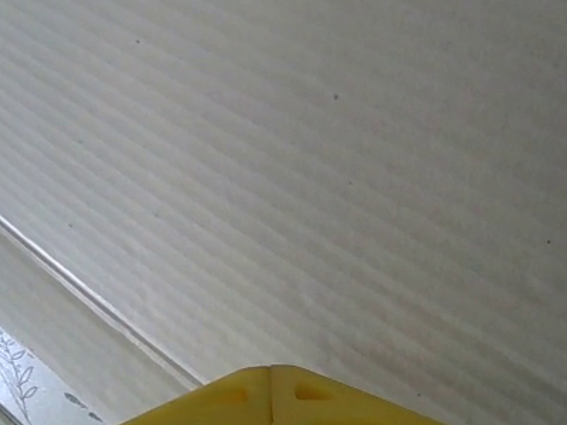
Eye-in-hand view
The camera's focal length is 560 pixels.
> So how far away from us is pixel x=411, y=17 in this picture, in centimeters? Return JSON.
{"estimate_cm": 8.8}
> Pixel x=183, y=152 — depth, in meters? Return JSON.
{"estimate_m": 0.115}
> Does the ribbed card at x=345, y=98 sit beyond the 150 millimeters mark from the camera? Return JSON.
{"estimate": false}
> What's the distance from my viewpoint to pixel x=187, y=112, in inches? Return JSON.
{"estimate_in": 4.4}
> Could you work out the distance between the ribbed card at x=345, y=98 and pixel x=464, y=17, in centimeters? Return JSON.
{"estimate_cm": 2.3}
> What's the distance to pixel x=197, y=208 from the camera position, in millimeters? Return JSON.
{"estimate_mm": 116}
